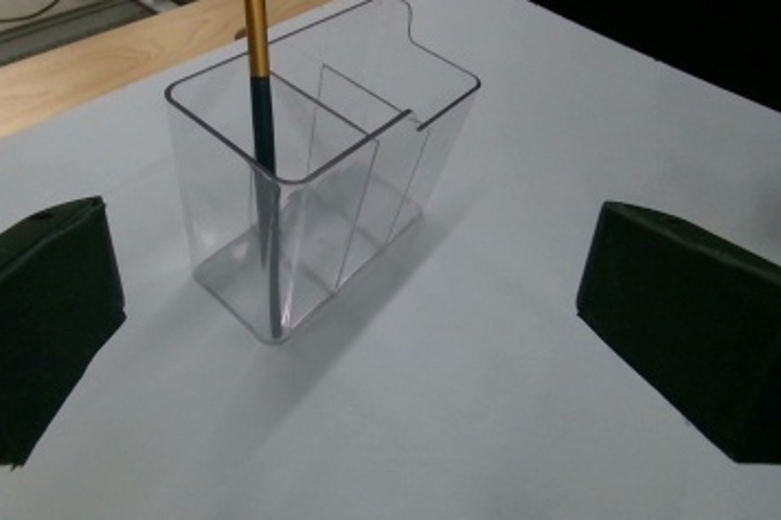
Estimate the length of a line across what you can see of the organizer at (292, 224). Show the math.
Real size ≈ 14.1 cm
Opposite edges: (190, 247), (413, 43)
Size in the image = √((413 - 190)² + (247 - 43)²) = 302 px
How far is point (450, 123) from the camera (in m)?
0.21
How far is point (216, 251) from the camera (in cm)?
19.2
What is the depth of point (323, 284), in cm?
21.2
